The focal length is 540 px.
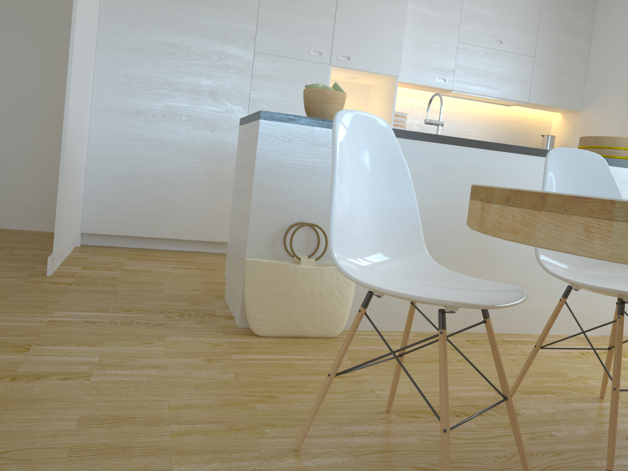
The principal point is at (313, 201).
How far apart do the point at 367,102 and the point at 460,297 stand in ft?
12.5

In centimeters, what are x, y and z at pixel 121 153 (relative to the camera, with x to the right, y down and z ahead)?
(-138, -34, 387)

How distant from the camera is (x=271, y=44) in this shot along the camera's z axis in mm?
4105

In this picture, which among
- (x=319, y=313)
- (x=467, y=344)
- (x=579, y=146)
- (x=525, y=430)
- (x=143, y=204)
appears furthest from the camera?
(x=143, y=204)

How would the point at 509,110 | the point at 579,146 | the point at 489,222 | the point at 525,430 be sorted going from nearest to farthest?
the point at 489,222, the point at 525,430, the point at 579,146, the point at 509,110

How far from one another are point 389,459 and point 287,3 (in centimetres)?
349

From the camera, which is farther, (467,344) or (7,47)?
(7,47)

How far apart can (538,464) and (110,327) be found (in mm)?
1618

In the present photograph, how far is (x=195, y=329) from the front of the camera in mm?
2285

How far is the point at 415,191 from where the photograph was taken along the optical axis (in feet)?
8.39

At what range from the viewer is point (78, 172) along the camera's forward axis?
11.3ft

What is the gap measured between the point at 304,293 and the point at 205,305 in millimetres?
635

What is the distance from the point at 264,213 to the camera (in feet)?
7.76

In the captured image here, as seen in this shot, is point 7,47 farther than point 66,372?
Yes

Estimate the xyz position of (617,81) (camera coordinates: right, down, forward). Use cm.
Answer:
(268, -106, 480)

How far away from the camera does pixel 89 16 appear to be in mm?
3314

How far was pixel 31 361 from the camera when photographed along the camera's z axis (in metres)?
1.77

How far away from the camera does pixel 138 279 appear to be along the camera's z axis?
305 centimetres

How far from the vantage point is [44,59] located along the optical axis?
13.9 ft

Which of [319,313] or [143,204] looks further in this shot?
[143,204]

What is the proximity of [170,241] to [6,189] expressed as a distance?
137 cm

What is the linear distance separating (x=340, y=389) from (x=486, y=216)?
1.24m

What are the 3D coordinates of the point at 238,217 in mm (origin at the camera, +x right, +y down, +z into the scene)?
(-365, 79, 2640)
